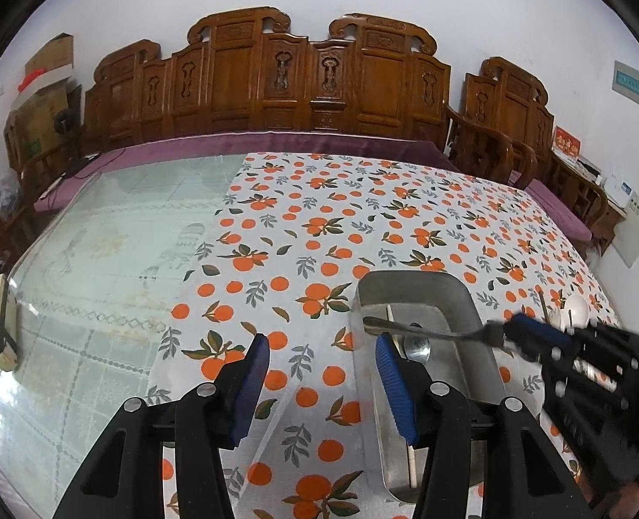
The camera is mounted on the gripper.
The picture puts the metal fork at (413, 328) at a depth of 241 mm.
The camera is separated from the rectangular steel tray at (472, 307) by 228 mm.
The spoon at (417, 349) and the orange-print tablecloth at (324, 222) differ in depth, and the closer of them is the spoon.
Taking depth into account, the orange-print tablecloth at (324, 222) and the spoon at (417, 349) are 235 mm apart.
